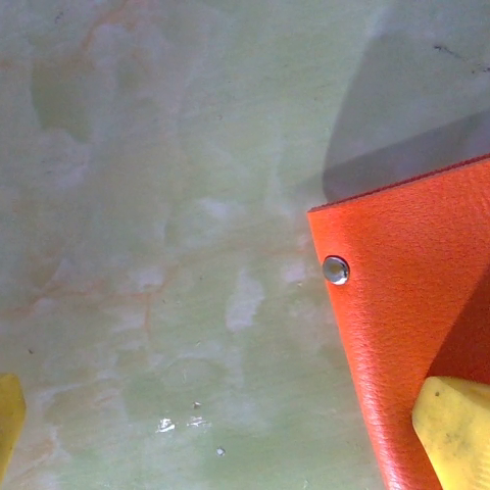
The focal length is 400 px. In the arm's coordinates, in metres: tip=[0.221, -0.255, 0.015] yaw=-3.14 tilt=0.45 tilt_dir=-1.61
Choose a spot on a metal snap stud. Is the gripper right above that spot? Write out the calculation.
Metal snap stud: at (335, 267)
Going straight down, the gripper lands at: (220, 362)
Offset right in the image ≈ 0.025 m
Offset up in the image ≈ 0.025 m
Image right, in the arm's axes = (cos(yaw), sin(yaw)) = (cos(-3.14), sin(-3.14)) = (-1.000, -0.002)
Image up, in the arm's axes = (-sin(yaw), cos(yaw)) = (0.002, -1.000)
Move = offset right × image right + offset up × image up = 0.025 × (-1.000, -0.002) + 0.025 × (0.002, -1.000) = (-0.025, -0.025) m
New position = tip + move = (0.221, -0.255) + (-0.025, -0.025) = (0.196, -0.280) m
Distance to move = √((-0.025)² + (-0.025)²) = 0.035 m
Lined up (within 0.02 m)? 0.035 ≥ 0.02, so no
